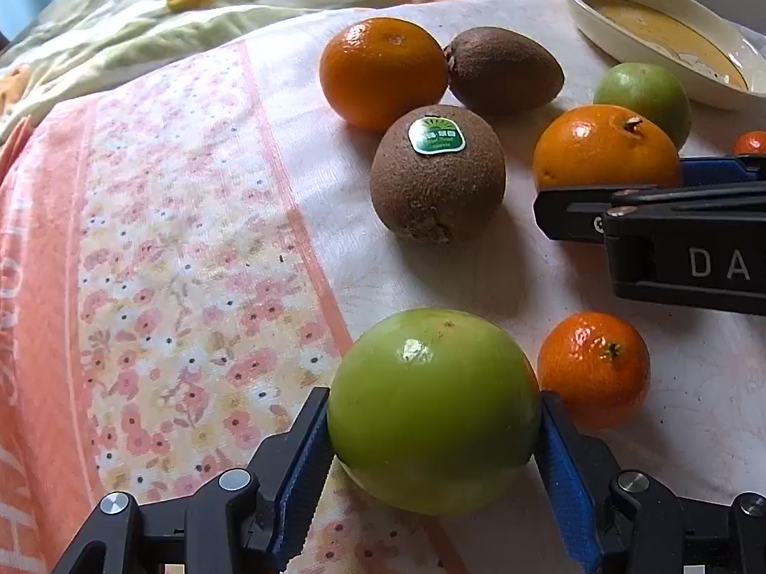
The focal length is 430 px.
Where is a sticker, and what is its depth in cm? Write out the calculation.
Position in the image: (431, 134)
Edges: (408, 135), (463, 135)
Size in the image = 463 − 408 = 55 px
True size ≈ 1.8 cm
Distance = focal length × true size ÷ size in the image = 430 × 1.8 ÷ 55 = 14.1 cm
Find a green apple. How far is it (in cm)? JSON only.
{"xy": [435, 396], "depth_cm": 8.4}
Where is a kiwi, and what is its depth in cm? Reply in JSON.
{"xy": [439, 197], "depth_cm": 13.3}
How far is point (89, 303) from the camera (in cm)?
13.4
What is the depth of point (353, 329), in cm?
14.2
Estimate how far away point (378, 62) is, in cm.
15.5
